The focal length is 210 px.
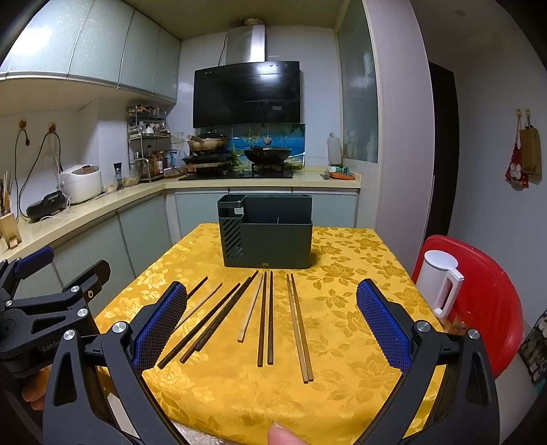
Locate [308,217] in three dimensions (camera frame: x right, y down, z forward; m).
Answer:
(0.086, -0.016, 0.487)

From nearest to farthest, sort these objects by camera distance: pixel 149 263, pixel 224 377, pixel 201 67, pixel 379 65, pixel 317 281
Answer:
pixel 224 377
pixel 317 281
pixel 379 65
pixel 149 263
pixel 201 67

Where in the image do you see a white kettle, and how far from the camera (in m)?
(441, 284), 0.478 m

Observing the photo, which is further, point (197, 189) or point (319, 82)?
point (319, 82)

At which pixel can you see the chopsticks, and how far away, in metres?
[263,318], 0.335 metres

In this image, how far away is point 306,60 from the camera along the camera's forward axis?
132.6 cm

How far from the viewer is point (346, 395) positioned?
0.187 metres

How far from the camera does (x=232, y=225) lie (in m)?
0.461

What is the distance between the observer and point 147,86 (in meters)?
1.079

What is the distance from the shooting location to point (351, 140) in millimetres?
1276

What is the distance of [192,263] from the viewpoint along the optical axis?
51.3 cm

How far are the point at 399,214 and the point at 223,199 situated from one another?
2.675 ft

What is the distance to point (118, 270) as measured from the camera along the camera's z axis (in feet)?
2.623

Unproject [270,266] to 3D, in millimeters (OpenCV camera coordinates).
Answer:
(-3, 98, 492)

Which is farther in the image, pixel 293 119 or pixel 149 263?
pixel 293 119

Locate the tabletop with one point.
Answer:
(359, 404)

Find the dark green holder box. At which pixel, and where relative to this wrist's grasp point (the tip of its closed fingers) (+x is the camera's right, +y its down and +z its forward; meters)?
(270,236), offset (-0.004, -0.010, 0.334)

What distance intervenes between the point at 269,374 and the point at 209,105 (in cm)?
169.3

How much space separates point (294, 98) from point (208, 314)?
1.506m

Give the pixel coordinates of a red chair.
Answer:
[492, 301]

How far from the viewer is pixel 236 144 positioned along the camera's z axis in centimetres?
162.1

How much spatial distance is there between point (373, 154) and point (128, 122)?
162.9 cm
